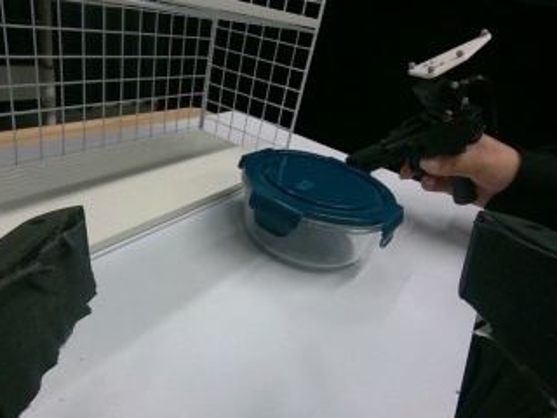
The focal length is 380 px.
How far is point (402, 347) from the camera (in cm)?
28.2
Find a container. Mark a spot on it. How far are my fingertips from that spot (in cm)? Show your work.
Where the fingertips would meet: at (272, 234), depth: about 11.4 cm
Container: at (315, 209), depth: about 32.3 cm
Forward = object depth - fingertip depth = 32.3 - 11.4 = 20.9 cm
Right of the fingertips: about 5.5 cm
Down from the fingertips: about -0.7 cm
Distance = sqrt(forward^2 + right^2 + down^2) = sqrt(20.9^2 + 5.5^2 + (-0.7)^2) = 21.6 cm
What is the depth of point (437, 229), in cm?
47.7
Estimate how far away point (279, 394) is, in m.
0.227
